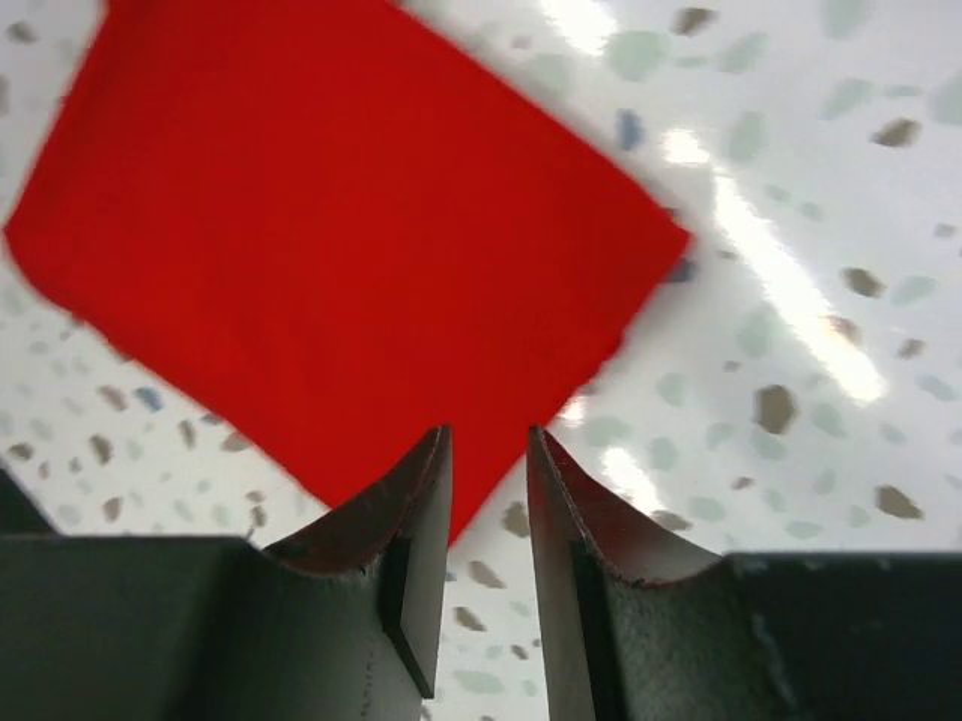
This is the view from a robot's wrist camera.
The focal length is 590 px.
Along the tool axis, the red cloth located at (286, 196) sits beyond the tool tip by 14.8 cm.
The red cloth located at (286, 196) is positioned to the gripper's left.
